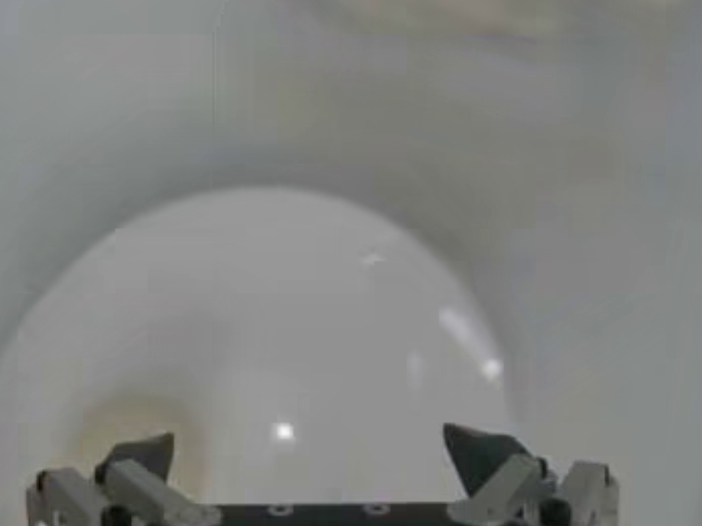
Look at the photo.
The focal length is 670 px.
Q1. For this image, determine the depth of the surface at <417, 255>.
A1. Approximately 40.5 cm.

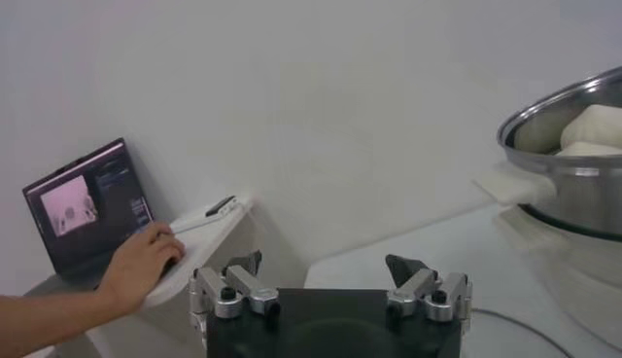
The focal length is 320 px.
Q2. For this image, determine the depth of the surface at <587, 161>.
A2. Approximately 24.8 cm.

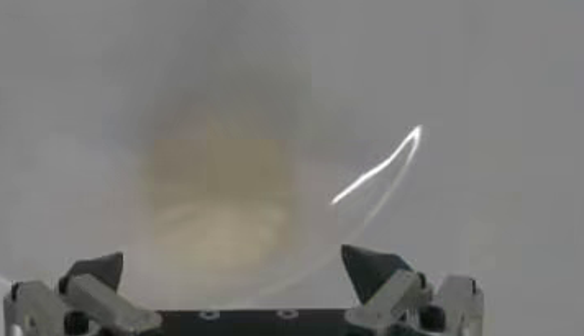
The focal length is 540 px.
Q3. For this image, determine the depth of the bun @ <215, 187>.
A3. Approximately 29.7 cm.

